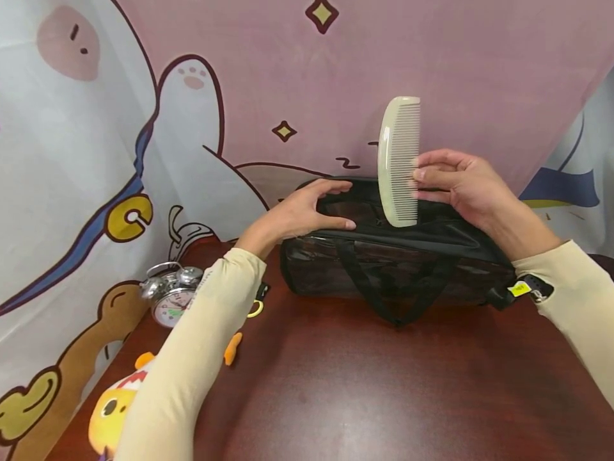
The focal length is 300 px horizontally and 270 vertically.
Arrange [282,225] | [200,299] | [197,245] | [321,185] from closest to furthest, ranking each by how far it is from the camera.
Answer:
[200,299] → [282,225] → [321,185] → [197,245]

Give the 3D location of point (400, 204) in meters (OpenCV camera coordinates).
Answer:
(0.134, -0.042, 0.425)

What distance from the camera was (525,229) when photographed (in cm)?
32.3

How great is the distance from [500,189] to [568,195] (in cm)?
29.6

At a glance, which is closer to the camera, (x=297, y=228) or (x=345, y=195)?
(x=297, y=228)

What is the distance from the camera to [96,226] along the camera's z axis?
19.45 inches

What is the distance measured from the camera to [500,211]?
33.5 centimetres

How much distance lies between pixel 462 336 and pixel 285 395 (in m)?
0.329

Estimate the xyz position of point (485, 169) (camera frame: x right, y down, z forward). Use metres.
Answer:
(0.221, -0.084, 0.356)

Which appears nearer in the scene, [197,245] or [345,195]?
[345,195]

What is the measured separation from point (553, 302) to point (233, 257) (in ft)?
1.199

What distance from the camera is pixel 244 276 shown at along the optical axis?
1.217 feet

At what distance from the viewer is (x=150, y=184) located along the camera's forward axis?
0.586m

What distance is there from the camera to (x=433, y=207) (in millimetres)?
453

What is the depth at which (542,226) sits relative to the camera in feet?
1.040

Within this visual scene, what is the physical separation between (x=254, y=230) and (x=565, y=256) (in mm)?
361

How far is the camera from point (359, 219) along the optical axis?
1.877 feet

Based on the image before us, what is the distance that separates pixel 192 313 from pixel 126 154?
32.3 cm

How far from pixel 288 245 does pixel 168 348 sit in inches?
8.44

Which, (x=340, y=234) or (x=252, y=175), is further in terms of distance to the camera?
(x=252, y=175)

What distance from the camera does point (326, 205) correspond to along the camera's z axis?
58.6cm

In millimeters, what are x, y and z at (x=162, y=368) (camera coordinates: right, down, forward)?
(-158, 167, 342)

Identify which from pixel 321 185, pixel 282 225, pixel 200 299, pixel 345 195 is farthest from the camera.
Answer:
pixel 345 195
